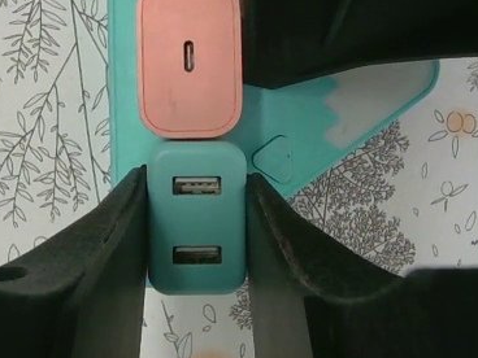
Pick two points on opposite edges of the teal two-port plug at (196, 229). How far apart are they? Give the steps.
Physical size ≈ 3.9 cm
Endpoints: (196, 142), (196, 293)
Apparent size = 293 - 142 = 151 px
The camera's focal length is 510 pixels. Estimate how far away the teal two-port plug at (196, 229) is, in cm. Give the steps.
Depth = focal length * physical size / apparent size = 510 * 3.9 / 151 = 13.2 cm
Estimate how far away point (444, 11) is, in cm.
11.8
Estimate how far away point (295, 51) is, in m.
0.148
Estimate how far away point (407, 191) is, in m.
0.235
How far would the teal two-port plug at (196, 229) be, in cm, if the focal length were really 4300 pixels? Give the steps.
Depth = focal length * physical size / apparent size = 4300 * 3.9 / 151 = 111.1 cm
